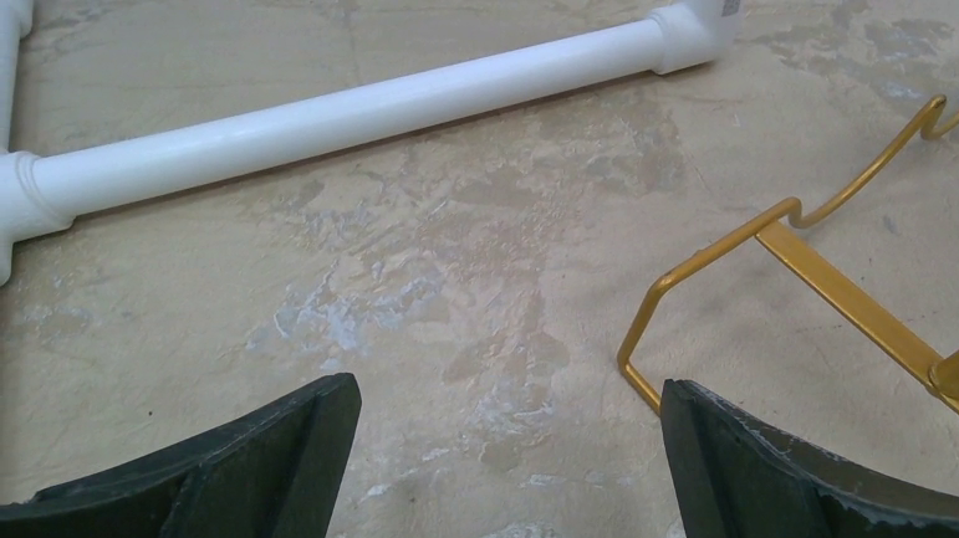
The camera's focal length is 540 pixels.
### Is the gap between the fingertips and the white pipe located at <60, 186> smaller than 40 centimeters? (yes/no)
Yes

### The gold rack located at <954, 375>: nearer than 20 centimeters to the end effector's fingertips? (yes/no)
Yes

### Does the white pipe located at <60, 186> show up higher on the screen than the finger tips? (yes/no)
Yes

